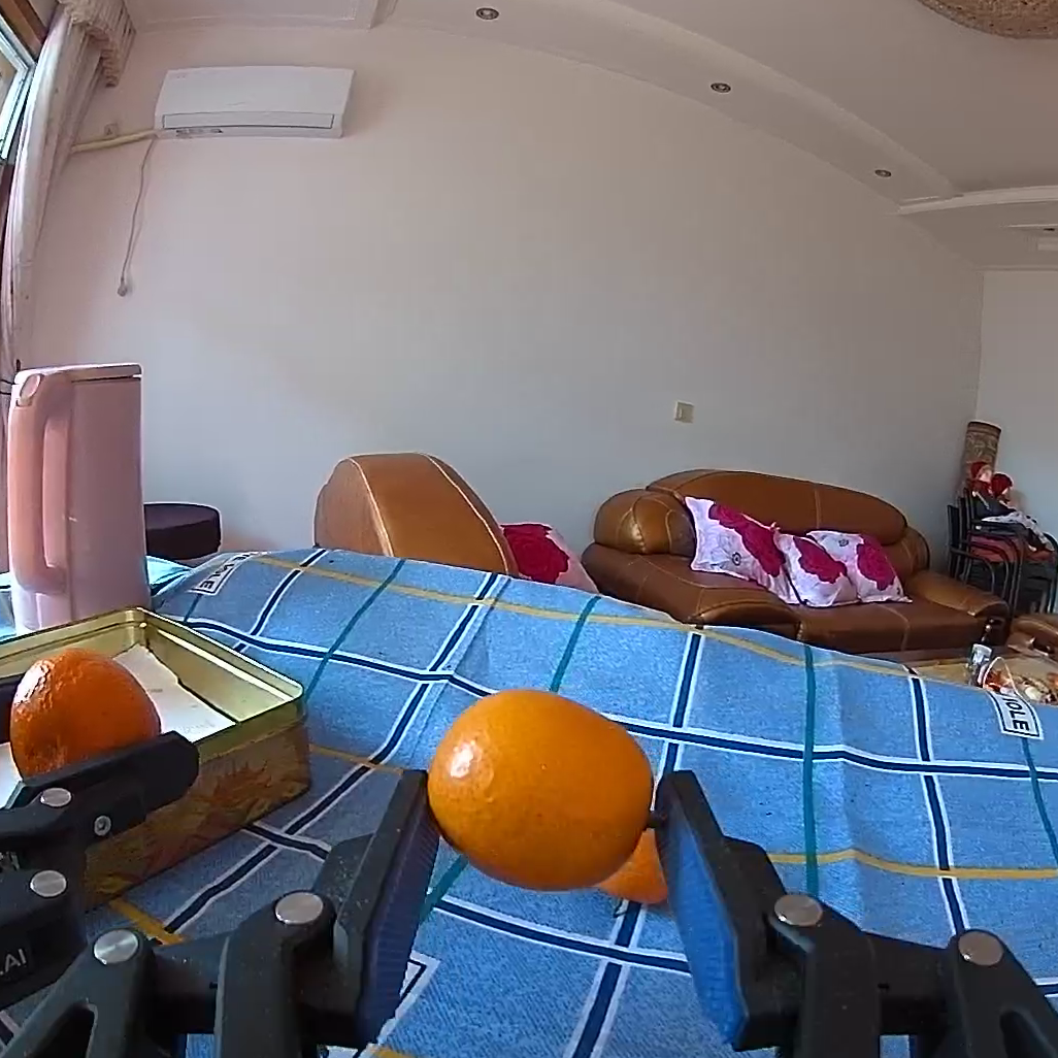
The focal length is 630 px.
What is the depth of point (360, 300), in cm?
218.8
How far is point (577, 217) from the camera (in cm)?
235.3
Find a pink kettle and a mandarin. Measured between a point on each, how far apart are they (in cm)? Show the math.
Pink kettle: at (73, 418), depth ≈ 35.9 cm
Mandarin: at (537, 786), depth ≈ 9.9 cm
Difference in the image plane ≈ 39.2 cm
Depth difference = 35.9 - 9.9 = 26.0 cm
Total distance = √(difference in the image plane² + depth difference²) = √(39.2² + 26.0²) = 47.0 cm
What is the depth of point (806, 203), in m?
2.67
